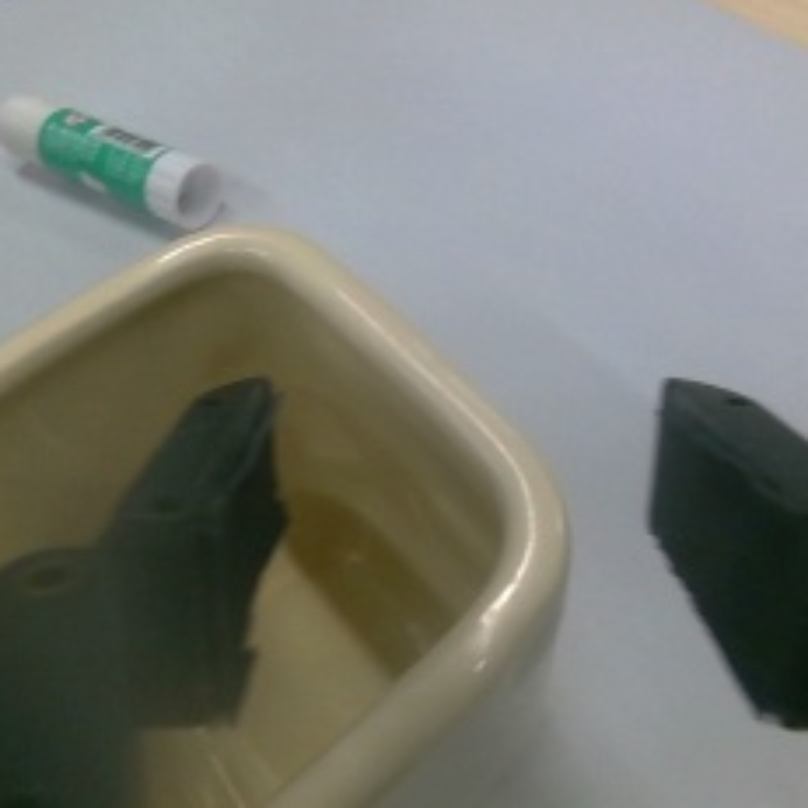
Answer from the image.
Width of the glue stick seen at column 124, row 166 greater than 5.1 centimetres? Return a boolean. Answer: false
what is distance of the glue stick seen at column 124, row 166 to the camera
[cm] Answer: about 26.5 centimetres
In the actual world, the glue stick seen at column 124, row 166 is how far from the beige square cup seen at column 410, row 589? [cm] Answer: about 17.8 centimetres
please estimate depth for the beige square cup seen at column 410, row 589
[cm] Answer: about 19.0 centimetres
